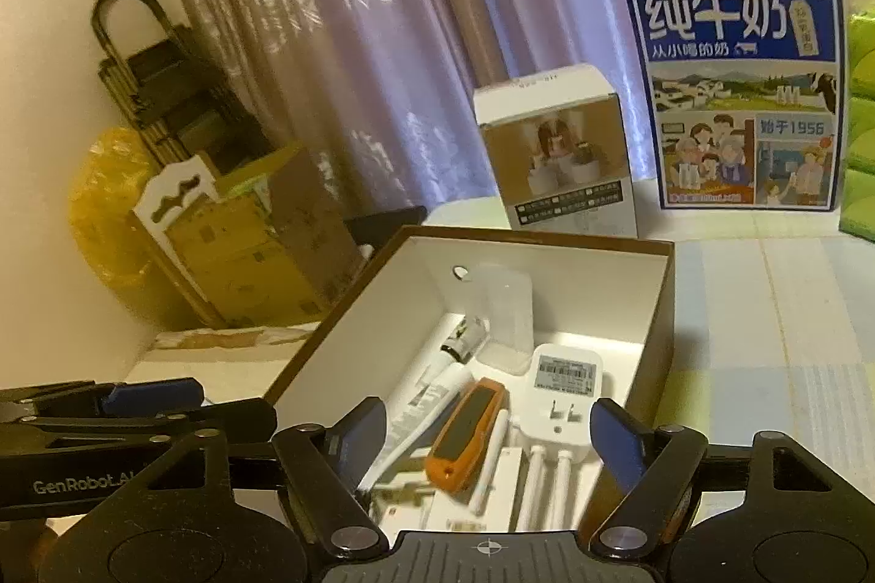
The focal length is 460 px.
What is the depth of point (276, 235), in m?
0.969
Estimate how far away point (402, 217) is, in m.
1.676
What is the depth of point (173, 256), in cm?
105.9
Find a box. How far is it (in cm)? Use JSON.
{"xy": [552, 131], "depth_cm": 39.8}
